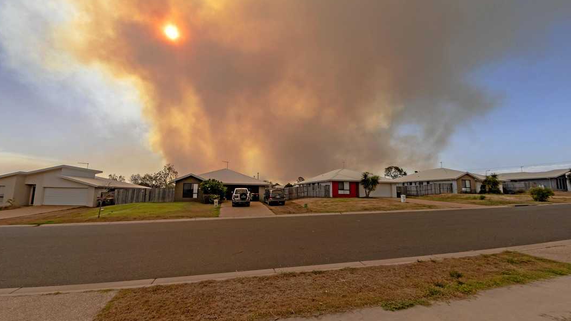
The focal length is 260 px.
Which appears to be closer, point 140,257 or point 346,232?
point 140,257

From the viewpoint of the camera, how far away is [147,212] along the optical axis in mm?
19913

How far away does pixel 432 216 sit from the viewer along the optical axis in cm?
1698

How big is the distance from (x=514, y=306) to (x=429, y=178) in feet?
170

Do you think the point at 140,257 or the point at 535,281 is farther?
the point at 140,257

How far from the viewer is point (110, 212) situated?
20.6 m

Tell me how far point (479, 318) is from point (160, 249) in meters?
8.27

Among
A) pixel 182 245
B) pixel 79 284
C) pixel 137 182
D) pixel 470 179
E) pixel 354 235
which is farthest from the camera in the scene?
pixel 137 182

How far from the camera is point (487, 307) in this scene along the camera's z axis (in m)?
4.24

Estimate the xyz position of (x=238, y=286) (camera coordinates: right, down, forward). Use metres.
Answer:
(-0.93, 2.45, 5.01)

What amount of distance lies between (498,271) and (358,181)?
116ft

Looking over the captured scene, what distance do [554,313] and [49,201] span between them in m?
37.9

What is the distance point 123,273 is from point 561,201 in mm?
39432

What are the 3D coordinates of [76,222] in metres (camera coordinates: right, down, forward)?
(-13.02, 3.92, 15.43)

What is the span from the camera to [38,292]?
486 centimetres

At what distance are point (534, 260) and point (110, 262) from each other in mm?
11005

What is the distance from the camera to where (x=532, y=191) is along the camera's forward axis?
1219 inches

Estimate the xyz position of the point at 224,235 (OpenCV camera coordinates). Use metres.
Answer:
(-2.60, 3.17, 10.79)

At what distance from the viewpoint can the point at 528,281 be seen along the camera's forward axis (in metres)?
5.41

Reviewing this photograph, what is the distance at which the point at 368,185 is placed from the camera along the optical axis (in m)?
38.6

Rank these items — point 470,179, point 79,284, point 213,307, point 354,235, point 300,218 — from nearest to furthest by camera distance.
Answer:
point 213,307
point 79,284
point 354,235
point 300,218
point 470,179

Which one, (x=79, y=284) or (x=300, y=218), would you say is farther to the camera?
(x=300, y=218)

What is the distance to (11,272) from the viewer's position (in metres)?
6.02
